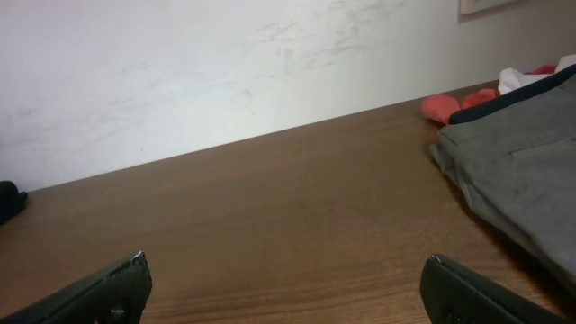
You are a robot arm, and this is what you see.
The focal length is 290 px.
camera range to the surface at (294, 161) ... 504 mm
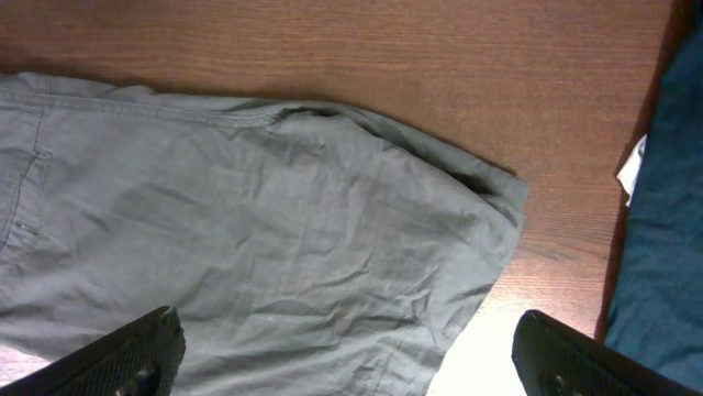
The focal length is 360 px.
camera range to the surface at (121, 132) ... 340 mm
